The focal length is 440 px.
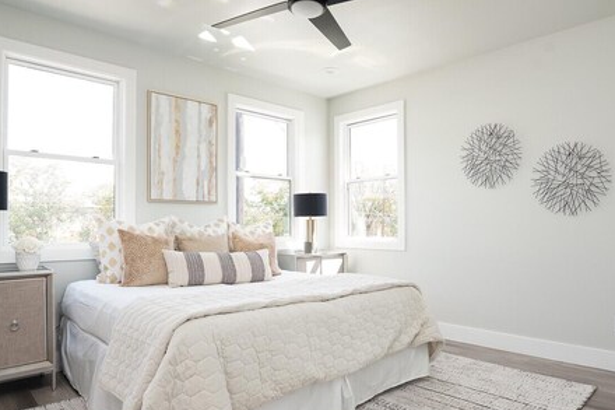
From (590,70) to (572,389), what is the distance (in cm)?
240

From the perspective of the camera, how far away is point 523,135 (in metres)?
3.73

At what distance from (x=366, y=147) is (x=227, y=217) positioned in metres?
1.87

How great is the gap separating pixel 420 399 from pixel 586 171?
222cm

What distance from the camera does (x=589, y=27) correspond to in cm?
340

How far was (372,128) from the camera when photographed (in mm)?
5114

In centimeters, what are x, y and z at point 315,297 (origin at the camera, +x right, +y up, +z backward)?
(5, -53, -245)

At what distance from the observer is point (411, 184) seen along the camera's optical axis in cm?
457

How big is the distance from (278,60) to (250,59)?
0.26 m

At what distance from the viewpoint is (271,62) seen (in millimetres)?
4296

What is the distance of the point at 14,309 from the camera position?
2.85 m

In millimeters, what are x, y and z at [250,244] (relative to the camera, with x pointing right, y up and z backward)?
(-474, -339, -3719)

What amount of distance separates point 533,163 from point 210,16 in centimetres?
286

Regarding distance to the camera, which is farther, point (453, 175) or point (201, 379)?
point (453, 175)

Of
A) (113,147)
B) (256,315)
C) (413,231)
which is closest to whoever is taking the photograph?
(256,315)

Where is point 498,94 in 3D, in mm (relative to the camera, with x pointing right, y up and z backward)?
(1723, 987, -3921)

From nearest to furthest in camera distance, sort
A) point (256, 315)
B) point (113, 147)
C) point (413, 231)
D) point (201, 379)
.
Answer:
point (201, 379) < point (256, 315) < point (113, 147) < point (413, 231)

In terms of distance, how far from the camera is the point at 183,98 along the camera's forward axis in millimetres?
4171

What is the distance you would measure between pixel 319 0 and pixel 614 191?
101 inches

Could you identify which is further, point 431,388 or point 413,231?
point 413,231

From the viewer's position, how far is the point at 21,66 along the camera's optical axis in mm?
3460

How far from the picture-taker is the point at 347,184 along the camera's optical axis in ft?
17.3
